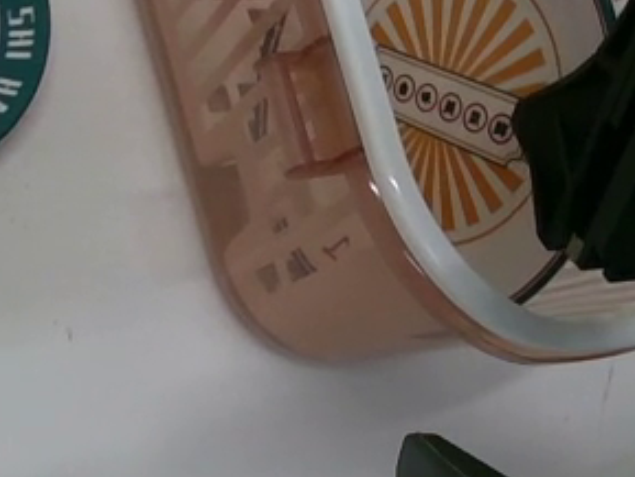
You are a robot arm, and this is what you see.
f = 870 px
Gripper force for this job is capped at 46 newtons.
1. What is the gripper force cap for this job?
The gripper force is capped at 46 newtons.
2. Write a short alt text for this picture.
A robot gripper reaches over a translucent plastic bin holding a round item with a sunburst pattern.
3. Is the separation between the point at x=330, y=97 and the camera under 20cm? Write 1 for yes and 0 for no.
0
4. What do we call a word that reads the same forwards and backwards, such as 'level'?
A word that reads the same in both directions is called a palindrome.
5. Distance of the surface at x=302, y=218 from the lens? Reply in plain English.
The camera sees the surface at x=302, y=218 at a depth of 36.8cm.
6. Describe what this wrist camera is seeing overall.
A see-through, brownish-pink plastic container with a pale rim sits on a white surface. Inside it is a round item with an orange sunburst design, and part of a dark green round item with white lettering shows at the left edge. Dark gripper fingers come in from the right and the bottom.
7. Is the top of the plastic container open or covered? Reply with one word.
Open
